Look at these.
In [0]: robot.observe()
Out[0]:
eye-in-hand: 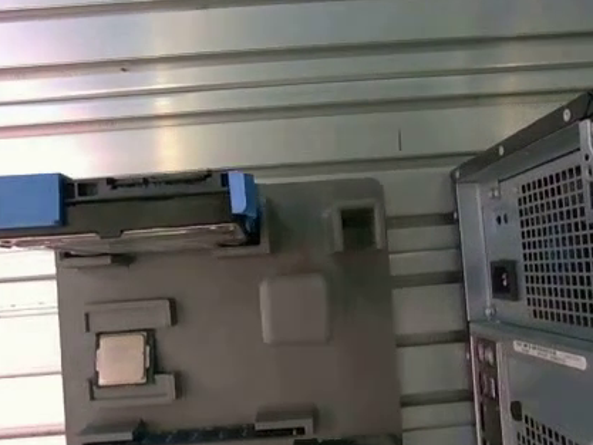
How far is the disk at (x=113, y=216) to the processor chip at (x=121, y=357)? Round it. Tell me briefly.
About 6 inches apart.

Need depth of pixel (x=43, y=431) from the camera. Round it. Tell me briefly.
Maybe 14 inches.

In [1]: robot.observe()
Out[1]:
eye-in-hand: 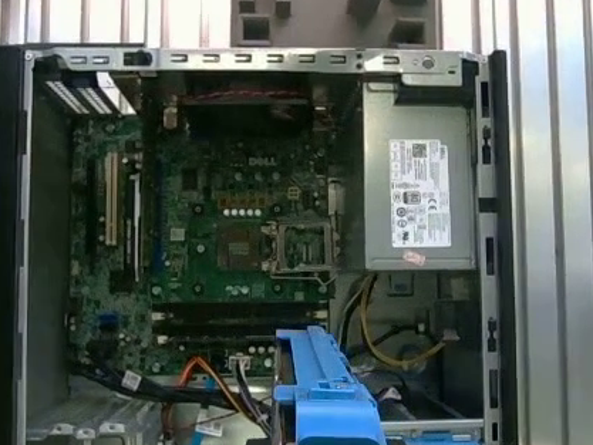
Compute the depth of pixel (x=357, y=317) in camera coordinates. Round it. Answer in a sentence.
It's roughly 21 inches from the lens.

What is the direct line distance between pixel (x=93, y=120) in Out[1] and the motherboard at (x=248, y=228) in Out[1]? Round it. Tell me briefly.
Estimated: 7 inches.

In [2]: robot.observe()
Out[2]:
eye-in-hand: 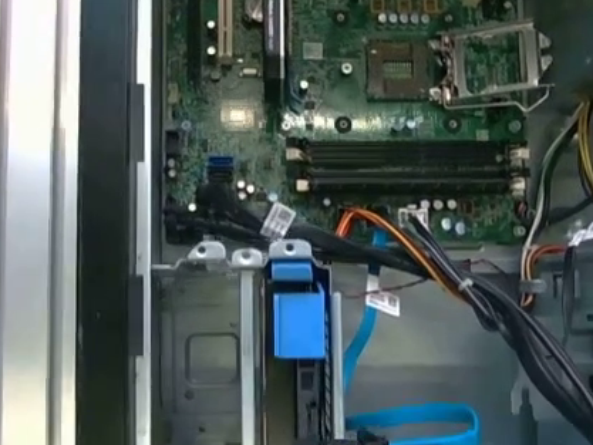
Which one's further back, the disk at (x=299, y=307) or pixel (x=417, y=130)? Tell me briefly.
Looks like pixel (x=417, y=130).

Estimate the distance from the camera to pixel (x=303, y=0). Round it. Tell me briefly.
Somewhere near 16 inches.

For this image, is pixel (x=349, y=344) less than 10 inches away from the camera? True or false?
False.

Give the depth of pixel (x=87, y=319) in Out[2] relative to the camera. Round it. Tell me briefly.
Depth: 8 inches.

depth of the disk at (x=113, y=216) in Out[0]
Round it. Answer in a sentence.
The camera is 9 inches from the disk at (x=113, y=216) in Out[0].

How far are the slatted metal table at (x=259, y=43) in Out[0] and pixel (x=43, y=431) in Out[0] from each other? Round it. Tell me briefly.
Estimated: 12 inches.

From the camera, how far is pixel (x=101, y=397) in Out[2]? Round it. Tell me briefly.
About 8 inches from the camera.

